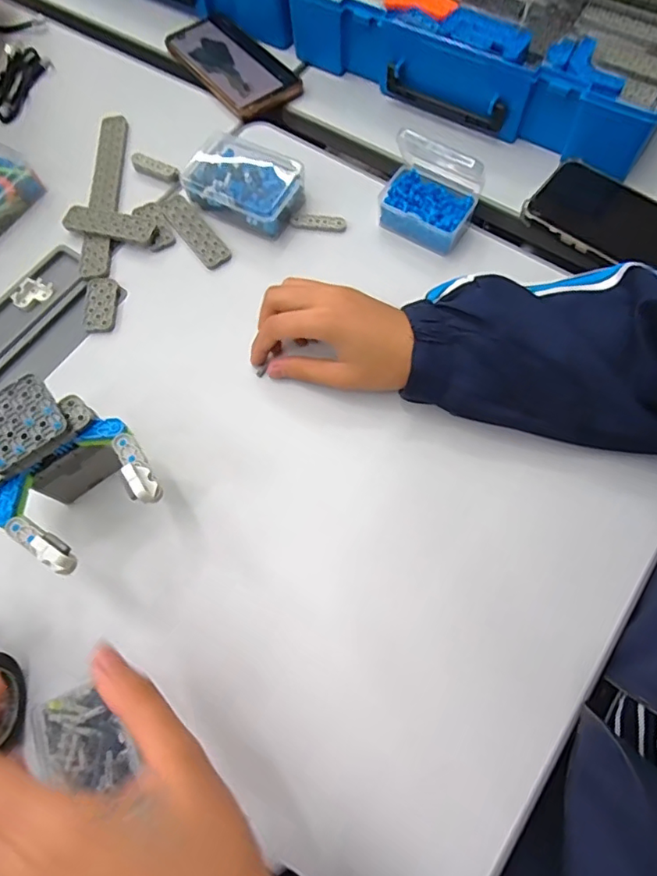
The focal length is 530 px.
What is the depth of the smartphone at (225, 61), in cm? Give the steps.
Edge pixels: (188, 26), (279, 107)
True span parallel to the image plane ≈ 12.7 cm
Span in the image = √((279 - 188)² + (107 - 26)²) = 122 px
Depth = focal length · true span / span in the image = 530 · 12.7 / 122 = 55.2 cm
